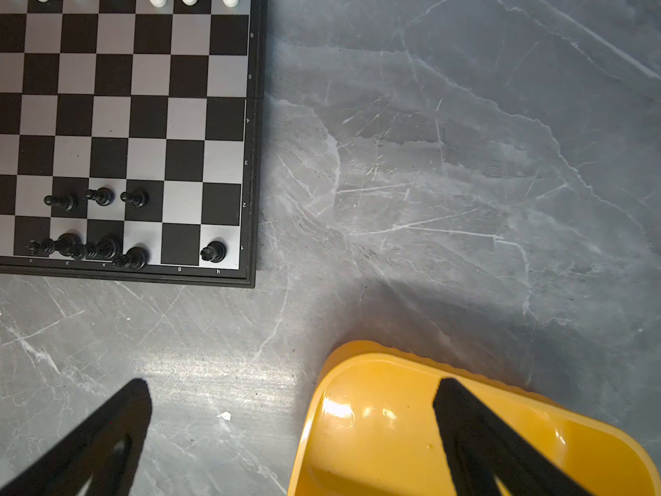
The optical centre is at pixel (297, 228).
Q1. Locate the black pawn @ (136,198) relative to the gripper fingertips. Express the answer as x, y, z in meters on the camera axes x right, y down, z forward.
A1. (-0.135, -0.073, 0.164)

